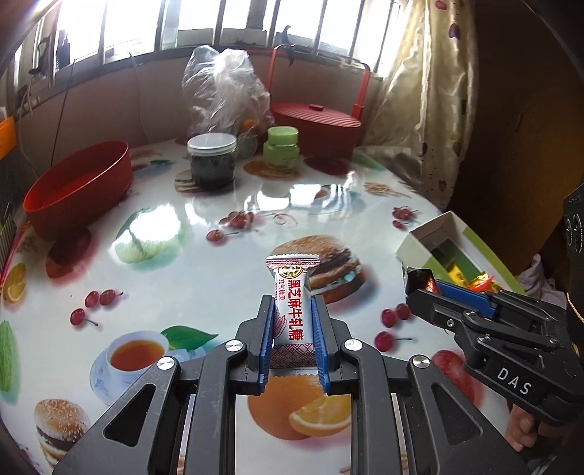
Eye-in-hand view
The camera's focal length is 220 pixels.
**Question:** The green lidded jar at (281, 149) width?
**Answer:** 58 mm

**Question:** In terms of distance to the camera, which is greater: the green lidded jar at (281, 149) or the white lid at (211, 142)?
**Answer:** the green lidded jar

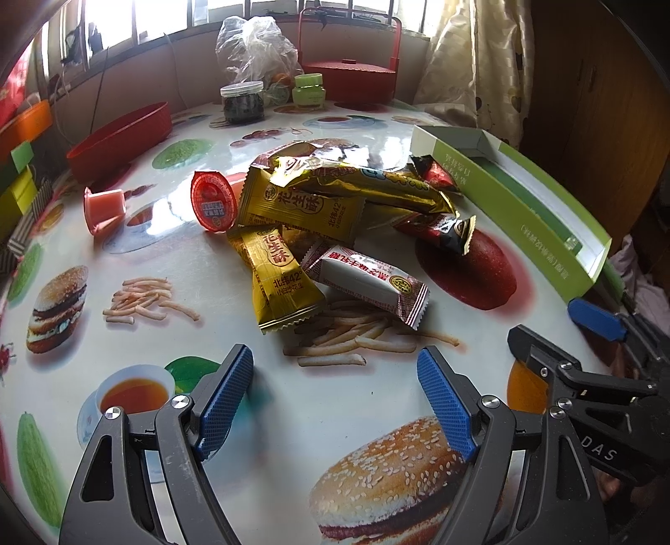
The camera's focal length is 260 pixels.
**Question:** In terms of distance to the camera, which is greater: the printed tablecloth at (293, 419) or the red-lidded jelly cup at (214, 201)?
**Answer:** the red-lidded jelly cup

